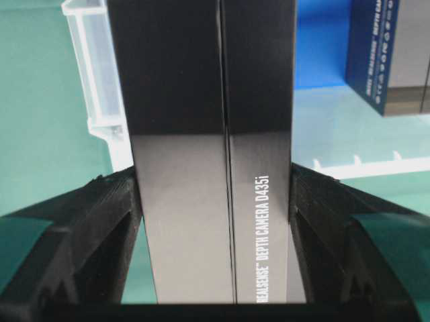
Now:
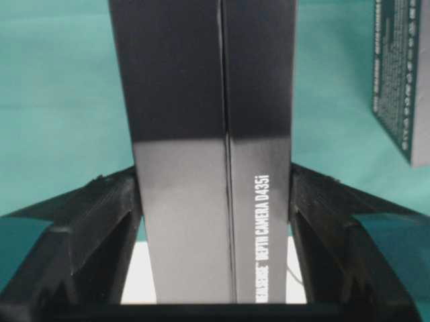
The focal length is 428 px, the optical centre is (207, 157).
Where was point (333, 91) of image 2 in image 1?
hidden
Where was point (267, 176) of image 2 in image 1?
moved
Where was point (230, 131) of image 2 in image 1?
moved
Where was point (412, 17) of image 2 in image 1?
hidden
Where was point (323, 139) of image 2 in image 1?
hidden
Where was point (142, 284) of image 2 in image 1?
out of view
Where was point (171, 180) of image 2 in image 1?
moved
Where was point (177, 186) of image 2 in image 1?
moved
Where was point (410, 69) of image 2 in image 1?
hidden
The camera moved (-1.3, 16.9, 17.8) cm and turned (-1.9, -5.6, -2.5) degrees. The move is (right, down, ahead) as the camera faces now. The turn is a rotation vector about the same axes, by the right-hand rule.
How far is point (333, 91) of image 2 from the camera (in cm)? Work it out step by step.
Match in image 1: hidden, so can't triangulate
Depth ≈ 36.8 cm
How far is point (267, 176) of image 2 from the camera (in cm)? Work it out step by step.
Match in image 1: it moved, so can't triangulate
Depth ≈ 14.7 cm
